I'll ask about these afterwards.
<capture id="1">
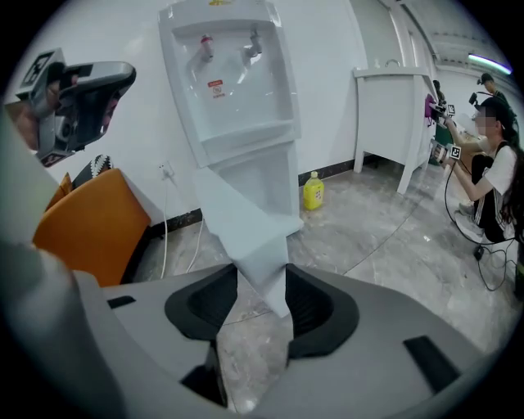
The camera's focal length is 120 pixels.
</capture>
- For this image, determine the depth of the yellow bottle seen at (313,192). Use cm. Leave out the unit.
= 59.9
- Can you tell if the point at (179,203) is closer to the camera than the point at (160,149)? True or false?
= false
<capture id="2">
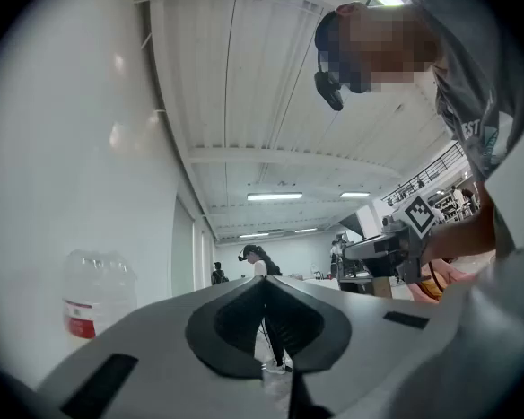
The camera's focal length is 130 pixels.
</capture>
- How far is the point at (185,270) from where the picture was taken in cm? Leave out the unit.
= 211.6
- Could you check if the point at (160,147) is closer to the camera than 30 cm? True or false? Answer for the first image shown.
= false
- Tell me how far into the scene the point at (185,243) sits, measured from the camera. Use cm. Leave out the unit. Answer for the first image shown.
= 61.1
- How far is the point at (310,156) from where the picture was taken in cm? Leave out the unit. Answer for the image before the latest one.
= 77.0
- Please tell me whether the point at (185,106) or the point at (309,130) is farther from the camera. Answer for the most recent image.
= point at (309,130)
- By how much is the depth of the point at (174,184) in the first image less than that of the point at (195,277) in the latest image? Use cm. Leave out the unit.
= 198.4
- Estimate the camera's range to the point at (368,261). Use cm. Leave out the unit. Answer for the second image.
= 20.4
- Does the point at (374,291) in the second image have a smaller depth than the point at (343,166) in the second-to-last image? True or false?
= false
